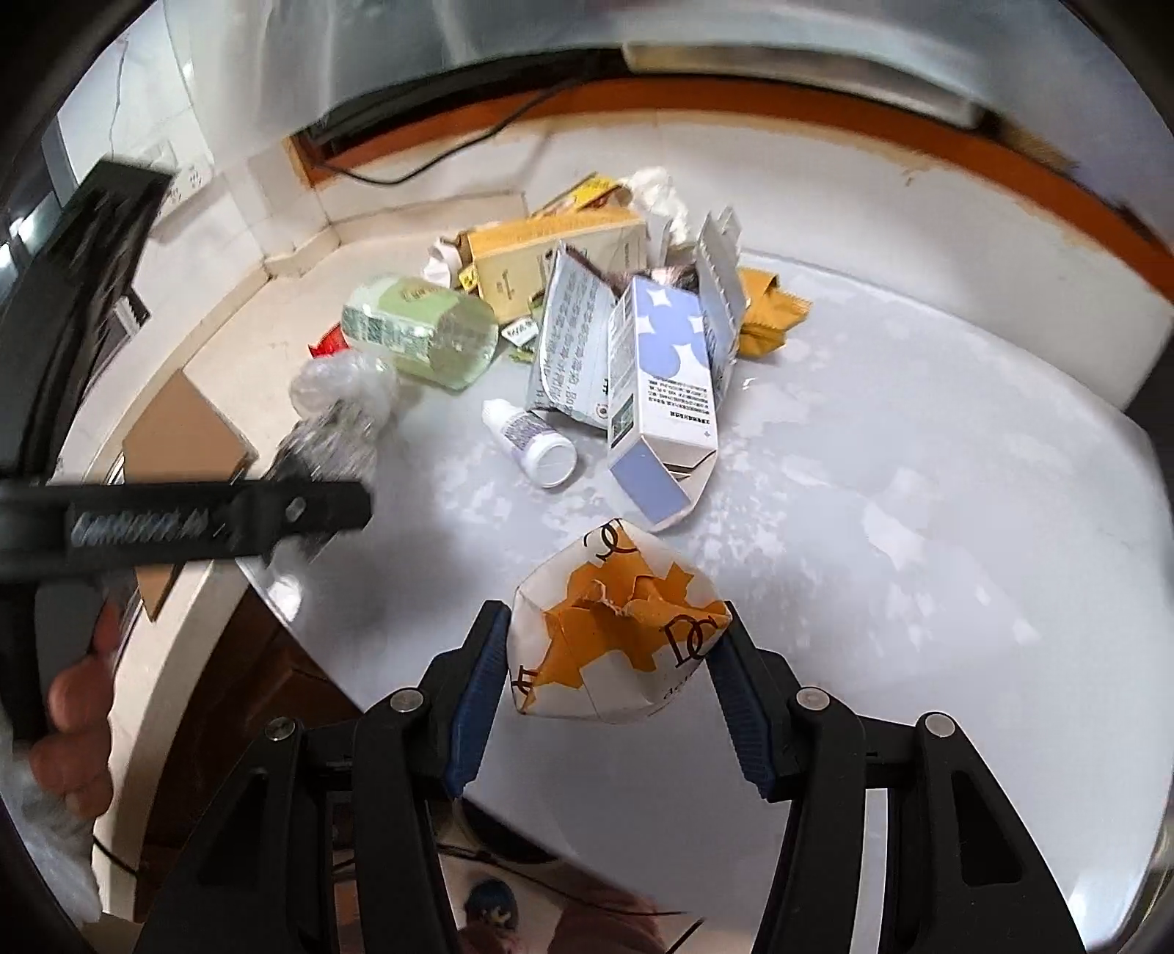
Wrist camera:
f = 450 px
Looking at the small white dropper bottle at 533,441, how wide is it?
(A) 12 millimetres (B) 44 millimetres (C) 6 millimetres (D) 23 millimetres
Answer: (D)
